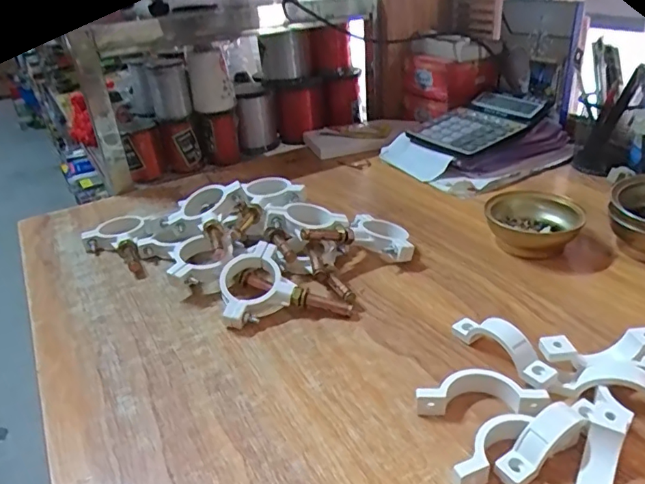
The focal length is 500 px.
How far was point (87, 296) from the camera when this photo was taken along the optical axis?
517 mm

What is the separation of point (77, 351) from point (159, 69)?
48.6 centimetres

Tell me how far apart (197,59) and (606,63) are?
590 millimetres

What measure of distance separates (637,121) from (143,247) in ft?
2.055

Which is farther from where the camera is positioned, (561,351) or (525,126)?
(525,126)

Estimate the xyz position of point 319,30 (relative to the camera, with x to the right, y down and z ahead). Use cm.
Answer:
(-0.5, -36.2, 86.4)

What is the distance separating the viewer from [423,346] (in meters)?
0.420

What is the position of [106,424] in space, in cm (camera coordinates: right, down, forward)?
(-16.0, 13.5, 37.4)

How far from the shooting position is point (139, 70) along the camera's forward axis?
2.812 feet

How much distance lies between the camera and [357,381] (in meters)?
0.393

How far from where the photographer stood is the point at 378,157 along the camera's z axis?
809 millimetres

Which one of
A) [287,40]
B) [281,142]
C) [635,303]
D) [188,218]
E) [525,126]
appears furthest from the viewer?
[281,142]

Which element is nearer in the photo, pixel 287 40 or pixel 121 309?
pixel 121 309

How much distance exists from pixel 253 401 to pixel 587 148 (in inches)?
24.19

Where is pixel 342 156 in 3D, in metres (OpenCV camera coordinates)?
(0.032, -0.138, 0.812)

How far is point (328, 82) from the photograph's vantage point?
94.1 cm

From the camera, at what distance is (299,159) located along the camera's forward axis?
84.3 centimetres

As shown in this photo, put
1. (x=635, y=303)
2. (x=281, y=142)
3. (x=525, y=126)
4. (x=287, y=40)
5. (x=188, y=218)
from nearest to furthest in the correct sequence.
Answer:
(x=635, y=303), (x=188, y=218), (x=525, y=126), (x=287, y=40), (x=281, y=142)

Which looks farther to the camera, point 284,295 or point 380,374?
point 284,295

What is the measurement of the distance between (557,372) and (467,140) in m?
0.426

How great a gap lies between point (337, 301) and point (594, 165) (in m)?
0.467

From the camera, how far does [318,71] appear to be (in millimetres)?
914

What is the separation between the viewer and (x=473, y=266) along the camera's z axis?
520mm
